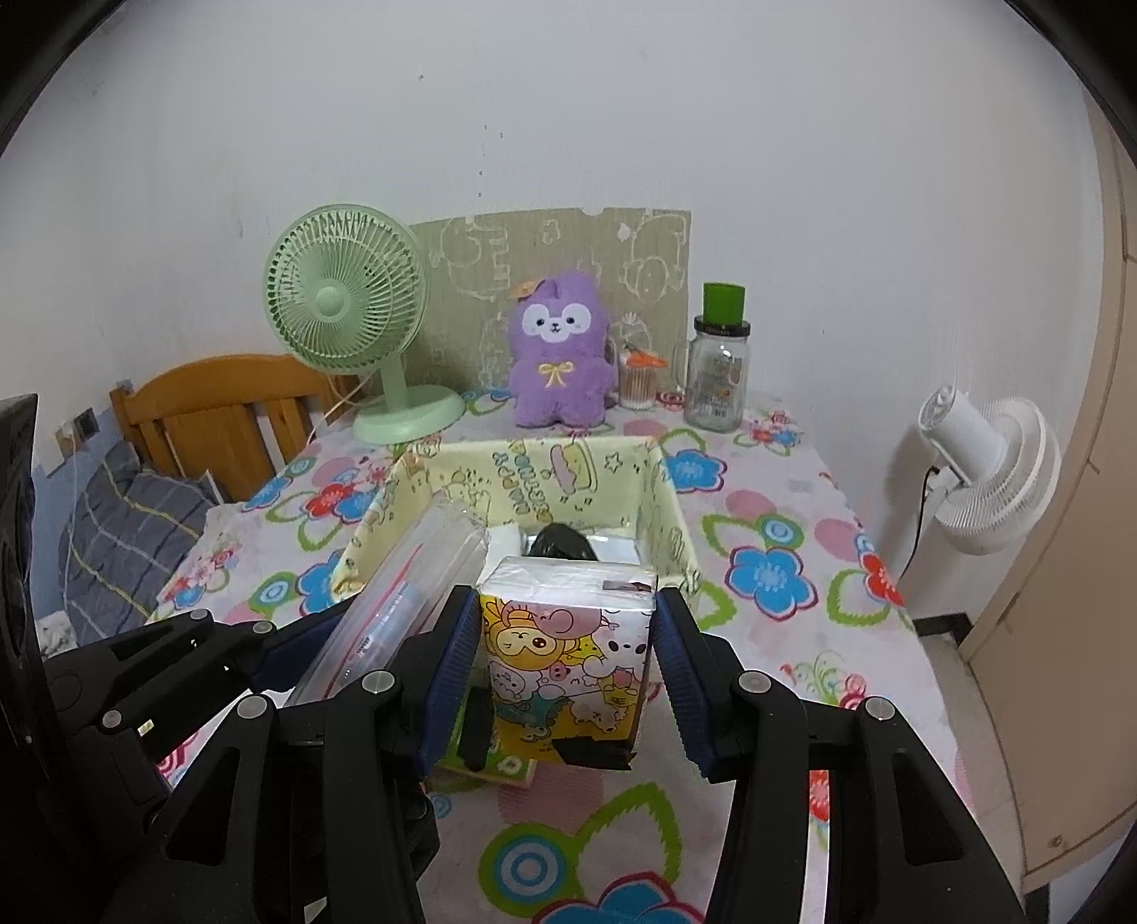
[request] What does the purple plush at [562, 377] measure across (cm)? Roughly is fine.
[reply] The purple plush at [562, 377]: about 12cm.
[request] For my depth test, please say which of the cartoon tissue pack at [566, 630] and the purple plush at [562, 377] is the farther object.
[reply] The purple plush is farther.
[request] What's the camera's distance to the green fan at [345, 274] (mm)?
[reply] The camera is 399mm from the green fan at [345, 274].
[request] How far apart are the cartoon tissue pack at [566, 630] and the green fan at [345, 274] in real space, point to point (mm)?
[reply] Approximately 463mm.
